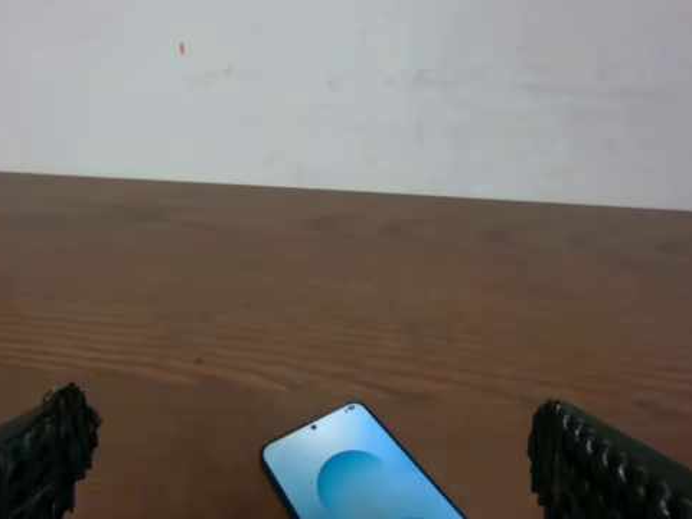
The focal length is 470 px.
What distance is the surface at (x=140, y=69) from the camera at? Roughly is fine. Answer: Its depth is about 54 centimetres.
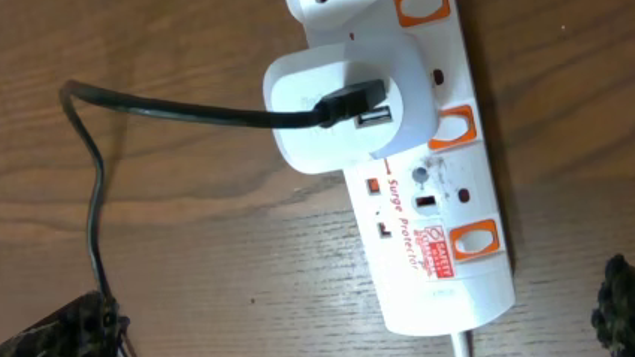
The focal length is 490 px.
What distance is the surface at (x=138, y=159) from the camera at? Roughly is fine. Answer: Its depth is about 30 centimetres.
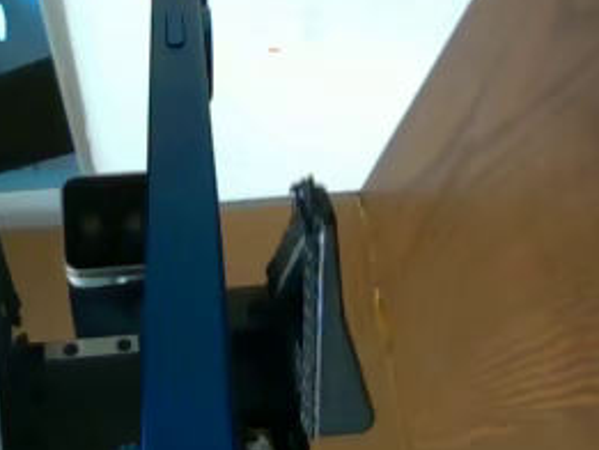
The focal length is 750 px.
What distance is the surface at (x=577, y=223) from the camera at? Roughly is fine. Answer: Its depth is about 55 centimetres.
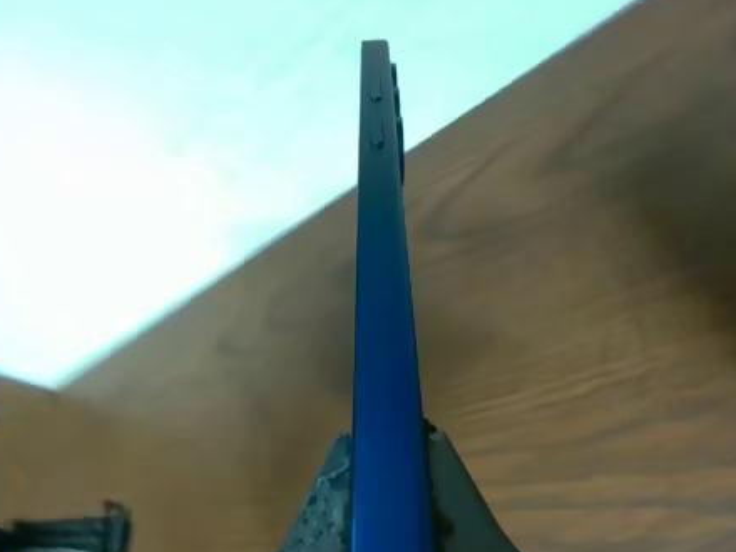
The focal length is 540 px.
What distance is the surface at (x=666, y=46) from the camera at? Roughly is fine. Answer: Its depth is about 37 centimetres.
